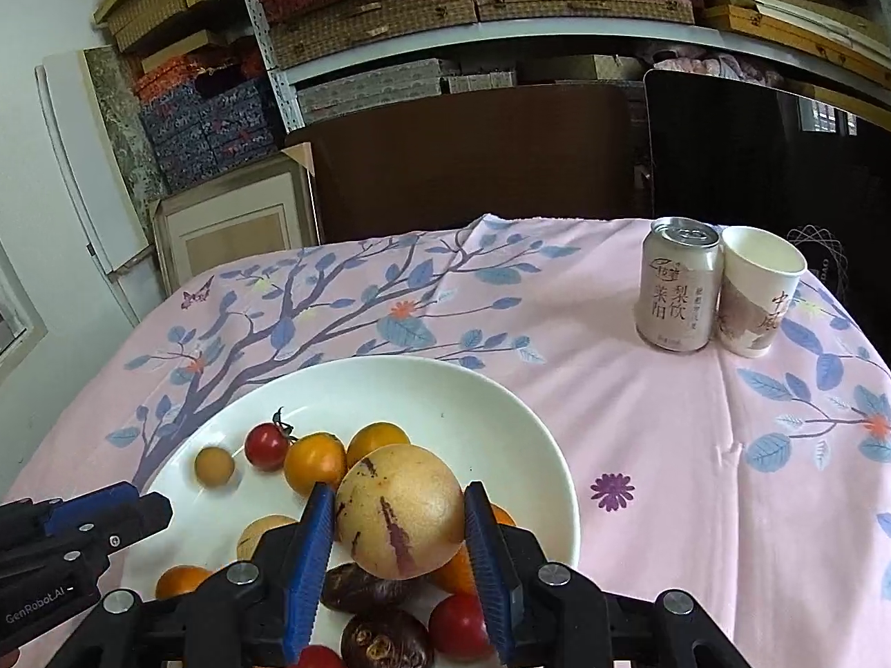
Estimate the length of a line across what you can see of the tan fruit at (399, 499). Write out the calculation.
Actual size ≈ 4.0 cm
Endpoints: (399, 444), (399, 579)
Apparent size = 579 - 444 = 135 px
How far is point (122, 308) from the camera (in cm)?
122.6
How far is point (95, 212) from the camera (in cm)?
105.0
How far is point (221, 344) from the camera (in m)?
0.434
